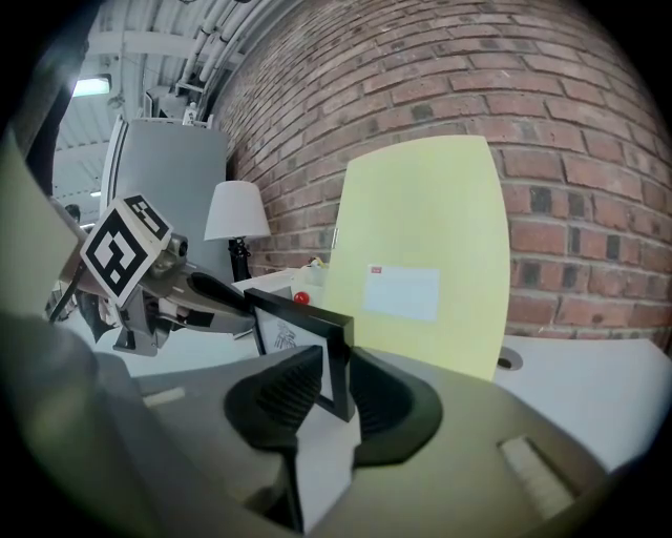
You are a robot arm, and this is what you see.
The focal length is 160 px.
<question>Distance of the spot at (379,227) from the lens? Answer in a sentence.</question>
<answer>I'd say 20.7 cm.</answer>
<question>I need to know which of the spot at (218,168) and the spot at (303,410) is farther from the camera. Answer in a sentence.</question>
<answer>I'd go with the spot at (218,168).</answer>
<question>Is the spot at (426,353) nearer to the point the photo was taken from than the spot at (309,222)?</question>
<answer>Yes.</answer>
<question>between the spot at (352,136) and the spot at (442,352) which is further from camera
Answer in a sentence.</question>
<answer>It would be the spot at (352,136).</answer>
